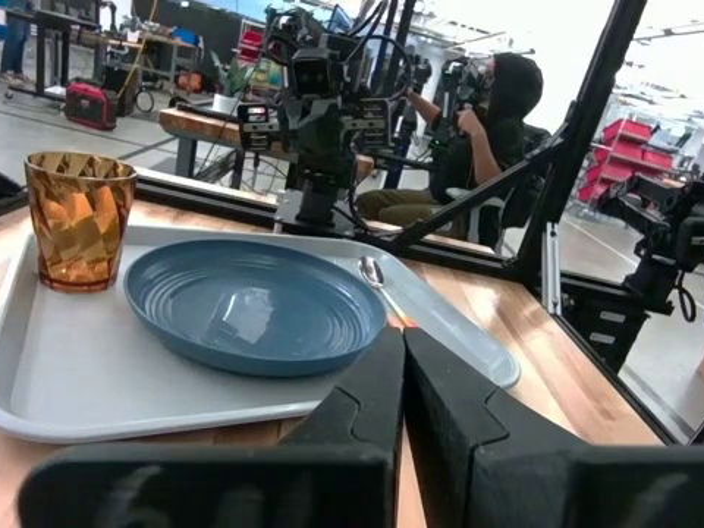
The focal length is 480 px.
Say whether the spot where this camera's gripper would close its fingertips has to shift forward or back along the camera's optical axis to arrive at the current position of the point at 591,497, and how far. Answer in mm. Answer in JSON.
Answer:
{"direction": "back", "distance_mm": 73}

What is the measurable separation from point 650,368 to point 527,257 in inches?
99.96

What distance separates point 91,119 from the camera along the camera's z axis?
4.836m

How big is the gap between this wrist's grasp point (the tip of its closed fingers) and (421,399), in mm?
26

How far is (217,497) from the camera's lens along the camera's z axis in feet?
0.117

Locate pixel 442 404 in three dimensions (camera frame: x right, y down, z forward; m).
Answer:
(0.014, 0.021, 0.071)

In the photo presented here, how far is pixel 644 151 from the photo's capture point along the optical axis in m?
4.687

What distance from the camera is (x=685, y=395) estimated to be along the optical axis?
2.534m

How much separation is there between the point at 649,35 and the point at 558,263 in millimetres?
5039

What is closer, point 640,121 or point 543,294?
point 543,294

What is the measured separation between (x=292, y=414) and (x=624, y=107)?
214.89 inches

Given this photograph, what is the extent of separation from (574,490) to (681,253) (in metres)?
0.910

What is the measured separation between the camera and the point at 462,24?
4796 mm

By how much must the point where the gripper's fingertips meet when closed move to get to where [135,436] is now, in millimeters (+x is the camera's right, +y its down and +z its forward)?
(-144, 85, 180)

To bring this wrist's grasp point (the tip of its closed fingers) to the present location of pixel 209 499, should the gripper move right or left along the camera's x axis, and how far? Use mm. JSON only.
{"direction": "left", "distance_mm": 23}

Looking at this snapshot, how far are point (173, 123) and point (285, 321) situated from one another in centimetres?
147.3

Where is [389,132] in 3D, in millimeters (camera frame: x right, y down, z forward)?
(45, -158, 573)

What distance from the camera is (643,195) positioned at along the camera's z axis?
0.838 m

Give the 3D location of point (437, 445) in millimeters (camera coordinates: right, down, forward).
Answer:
(14, 29, 74)

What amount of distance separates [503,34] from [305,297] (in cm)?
509.2

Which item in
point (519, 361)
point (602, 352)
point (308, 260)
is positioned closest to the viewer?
point (519, 361)

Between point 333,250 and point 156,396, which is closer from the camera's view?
point 156,396

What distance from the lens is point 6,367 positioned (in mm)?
321

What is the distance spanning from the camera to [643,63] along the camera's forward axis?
14.997 ft

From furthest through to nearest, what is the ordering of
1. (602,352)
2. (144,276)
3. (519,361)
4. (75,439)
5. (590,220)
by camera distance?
1. (590,220)
2. (602,352)
3. (519,361)
4. (144,276)
5. (75,439)

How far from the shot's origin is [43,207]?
1.368 ft
